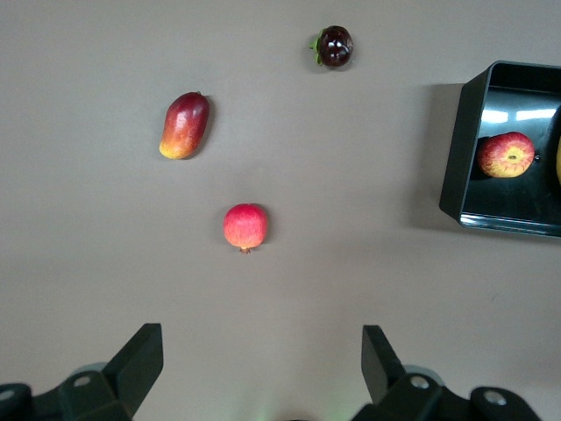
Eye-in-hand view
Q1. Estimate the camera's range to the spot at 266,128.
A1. 60.5cm.

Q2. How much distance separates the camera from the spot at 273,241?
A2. 64.1cm.

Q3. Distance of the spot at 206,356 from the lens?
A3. 69.3cm.

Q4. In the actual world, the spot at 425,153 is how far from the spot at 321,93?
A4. 21.3cm.

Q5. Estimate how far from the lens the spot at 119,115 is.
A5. 61.6cm.

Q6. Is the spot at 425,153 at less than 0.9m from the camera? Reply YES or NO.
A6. YES.

